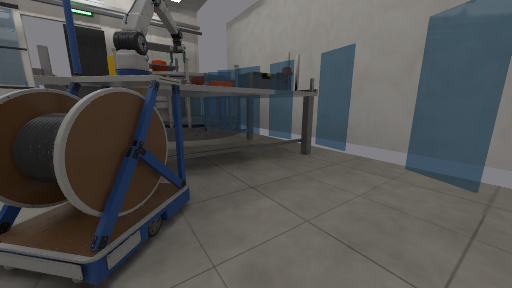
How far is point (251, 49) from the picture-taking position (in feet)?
18.849

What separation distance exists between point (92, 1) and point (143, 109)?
550.8 cm

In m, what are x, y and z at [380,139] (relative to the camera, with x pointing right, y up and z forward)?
(1.995, 0.072, 3.164)

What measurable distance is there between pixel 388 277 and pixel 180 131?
4.148 feet

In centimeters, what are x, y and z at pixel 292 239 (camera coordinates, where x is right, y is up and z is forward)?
(19.0, -49.7, 102.8)

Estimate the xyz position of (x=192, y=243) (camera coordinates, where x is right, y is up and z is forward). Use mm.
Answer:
(-320, -501, 993)

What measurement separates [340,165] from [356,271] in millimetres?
1583

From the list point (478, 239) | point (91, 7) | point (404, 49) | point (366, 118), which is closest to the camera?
point (478, 239)

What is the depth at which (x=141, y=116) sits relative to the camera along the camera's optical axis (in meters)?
0.935

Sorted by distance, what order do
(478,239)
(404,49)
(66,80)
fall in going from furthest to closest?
1. (404,49)
2. (66,80)
3. (478,239)

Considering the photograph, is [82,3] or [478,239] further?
[82,3]

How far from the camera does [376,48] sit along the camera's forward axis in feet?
10.073

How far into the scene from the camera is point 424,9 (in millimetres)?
2563

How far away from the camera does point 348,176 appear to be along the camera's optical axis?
76.28 inches

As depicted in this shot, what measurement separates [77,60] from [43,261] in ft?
3.185

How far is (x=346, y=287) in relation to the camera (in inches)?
29.90

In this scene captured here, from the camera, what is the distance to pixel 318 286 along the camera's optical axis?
763 mm

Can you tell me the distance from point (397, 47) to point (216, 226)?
3.399 metres

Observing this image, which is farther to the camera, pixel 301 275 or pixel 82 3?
pixel 82 3

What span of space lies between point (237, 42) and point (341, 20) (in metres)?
3.695

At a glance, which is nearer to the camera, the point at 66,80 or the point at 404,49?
the point at 66,80

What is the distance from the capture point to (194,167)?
2181 mm

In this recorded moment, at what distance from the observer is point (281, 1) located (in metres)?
4.586
